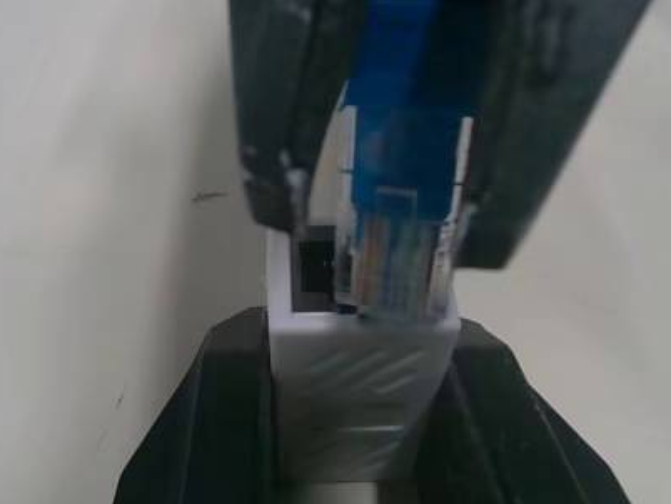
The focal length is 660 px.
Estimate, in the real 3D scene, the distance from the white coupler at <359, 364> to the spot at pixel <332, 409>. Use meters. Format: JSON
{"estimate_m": 0.009}

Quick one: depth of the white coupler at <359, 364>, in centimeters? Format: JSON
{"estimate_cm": 7.1}

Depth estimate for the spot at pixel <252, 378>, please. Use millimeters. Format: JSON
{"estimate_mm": 70}

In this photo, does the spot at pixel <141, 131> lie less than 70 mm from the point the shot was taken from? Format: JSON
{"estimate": false}

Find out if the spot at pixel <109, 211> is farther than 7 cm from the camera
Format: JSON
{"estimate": true}

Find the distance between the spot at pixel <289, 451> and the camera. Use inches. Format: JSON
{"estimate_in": 3.3}

